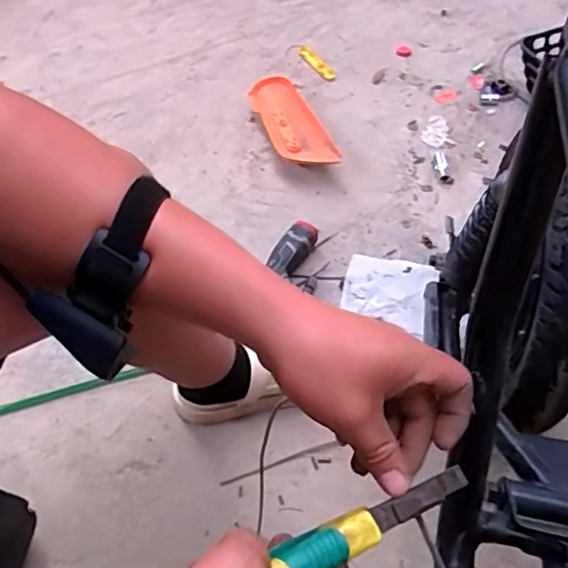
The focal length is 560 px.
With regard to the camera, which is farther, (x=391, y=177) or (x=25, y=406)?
(x=391, y=177)

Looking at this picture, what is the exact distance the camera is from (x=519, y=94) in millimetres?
1345

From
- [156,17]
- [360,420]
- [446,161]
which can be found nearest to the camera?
[360,420]

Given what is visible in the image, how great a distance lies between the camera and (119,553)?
0.794 meters

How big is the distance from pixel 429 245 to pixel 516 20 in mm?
933

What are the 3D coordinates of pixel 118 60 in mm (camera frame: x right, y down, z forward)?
(-475, -641, 1576)

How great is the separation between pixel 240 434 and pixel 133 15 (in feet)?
4.459

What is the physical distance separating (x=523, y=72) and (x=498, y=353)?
3.875 feet

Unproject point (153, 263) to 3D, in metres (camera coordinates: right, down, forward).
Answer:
(-0.077, -0.012, 0.330)

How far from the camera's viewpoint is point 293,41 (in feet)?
4.876

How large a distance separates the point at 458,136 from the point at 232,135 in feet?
1.688

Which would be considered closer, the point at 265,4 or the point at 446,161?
the point at 446,161

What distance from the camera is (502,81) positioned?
1374mm

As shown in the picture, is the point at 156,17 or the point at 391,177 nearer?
the point at 391,177

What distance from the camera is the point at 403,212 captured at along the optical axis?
1.139 meters

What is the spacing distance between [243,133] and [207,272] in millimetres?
1028

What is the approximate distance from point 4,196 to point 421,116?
1160mm

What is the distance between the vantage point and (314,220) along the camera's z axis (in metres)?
1.139

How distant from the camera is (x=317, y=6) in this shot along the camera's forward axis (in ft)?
5.345

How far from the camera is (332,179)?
119.2 centimetres

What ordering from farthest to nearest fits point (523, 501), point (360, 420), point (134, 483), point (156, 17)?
1. point (156, 17)
2. point (134, 483)
3. point (523, 501)
4. point (360, 420)

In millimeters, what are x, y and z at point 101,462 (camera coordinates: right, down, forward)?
(-277, 271, 869)

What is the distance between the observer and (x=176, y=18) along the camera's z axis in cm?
162.3
